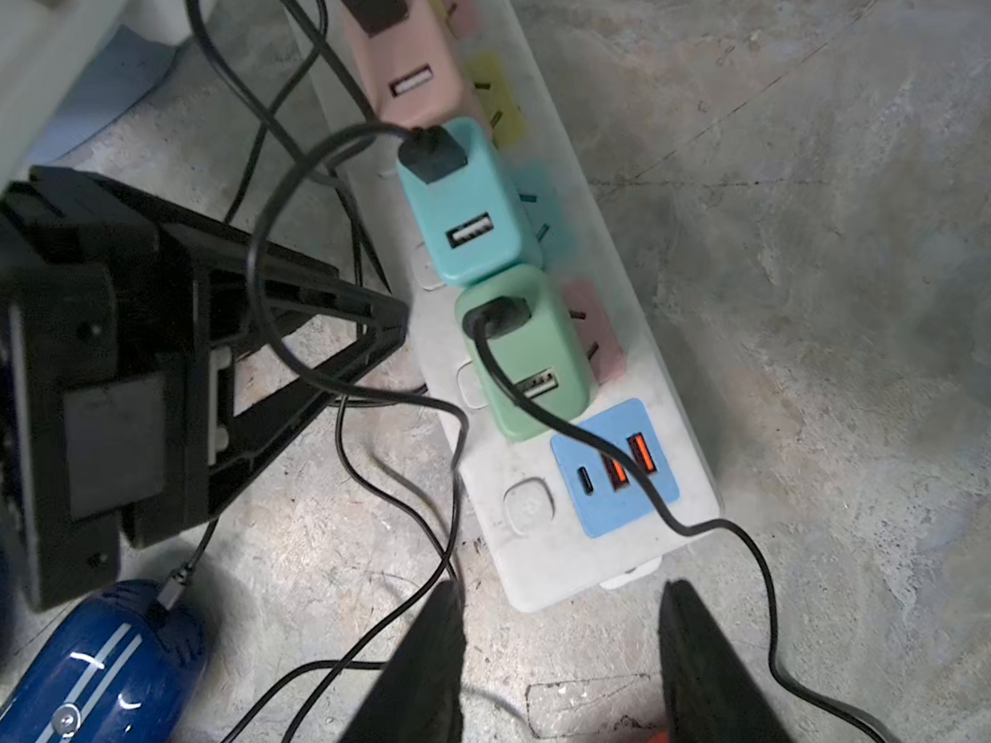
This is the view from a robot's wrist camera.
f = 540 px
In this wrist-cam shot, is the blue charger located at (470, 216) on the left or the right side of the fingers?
Pretty sure it's left.
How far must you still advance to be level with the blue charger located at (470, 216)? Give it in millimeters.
The blue charger located at (470, 216): 76 millimeters.
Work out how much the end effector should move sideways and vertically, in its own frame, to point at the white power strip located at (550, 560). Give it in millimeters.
Move the gripper 1 millimeter left and 62 millimeters down.
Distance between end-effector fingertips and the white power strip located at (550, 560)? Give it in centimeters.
Roughly 8.8 centimeters.
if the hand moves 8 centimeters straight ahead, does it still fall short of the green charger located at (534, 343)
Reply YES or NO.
NO.
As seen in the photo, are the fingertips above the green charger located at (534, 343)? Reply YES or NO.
NO.
